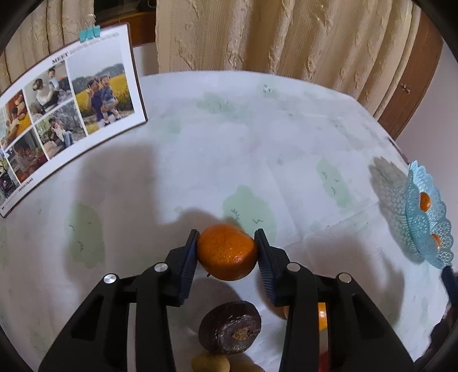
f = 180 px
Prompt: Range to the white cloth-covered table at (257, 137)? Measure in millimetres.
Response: 209

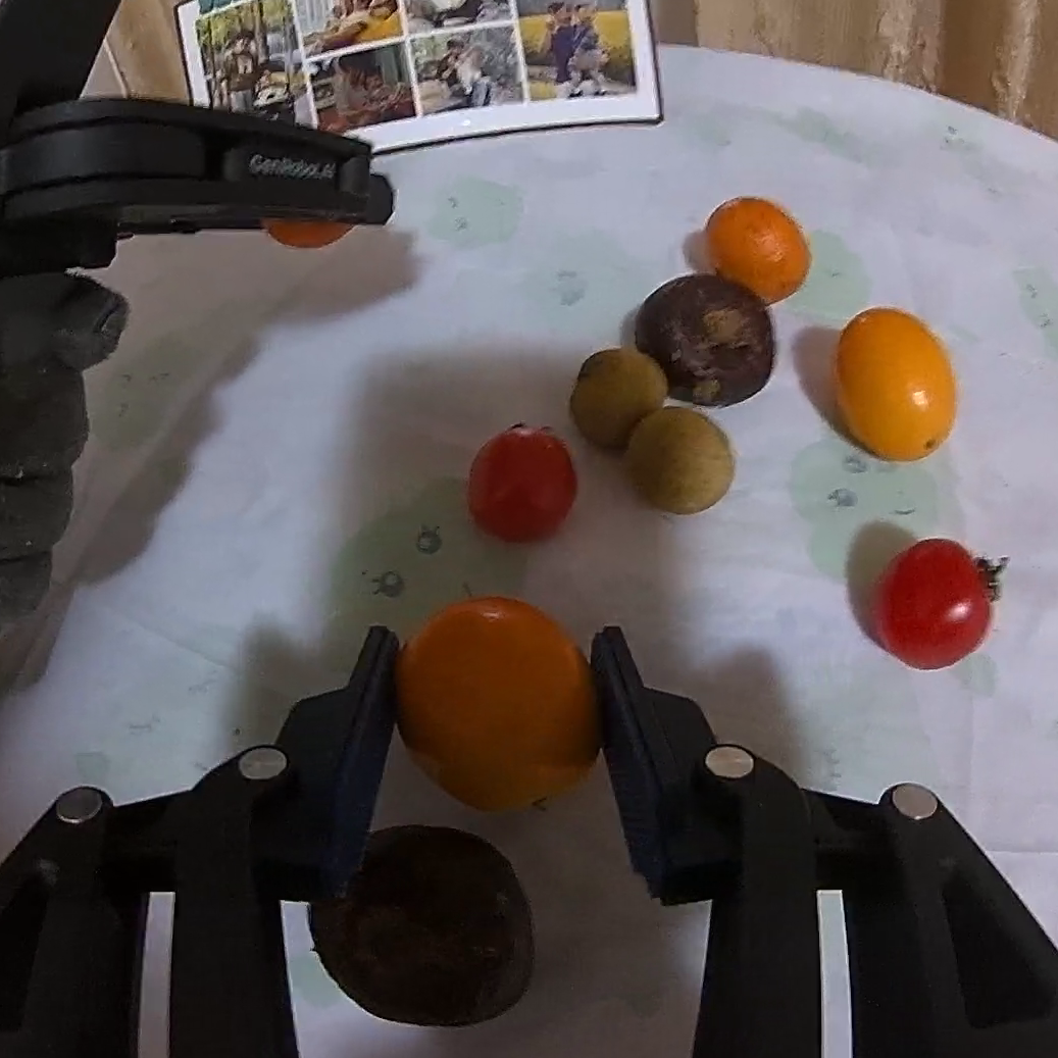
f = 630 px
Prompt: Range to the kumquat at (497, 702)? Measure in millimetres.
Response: 99

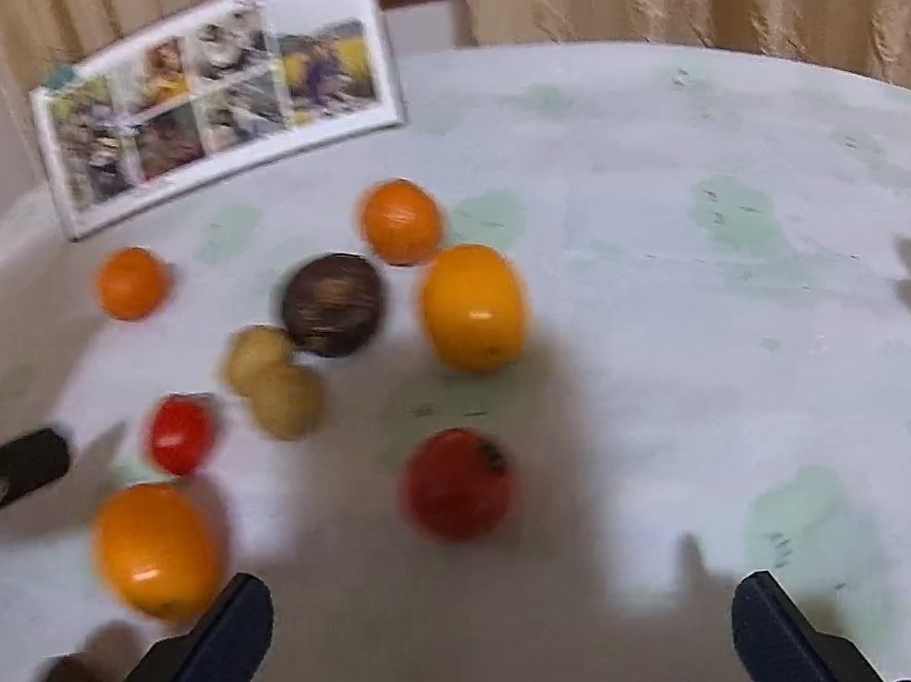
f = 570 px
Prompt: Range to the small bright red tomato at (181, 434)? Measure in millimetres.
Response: 167

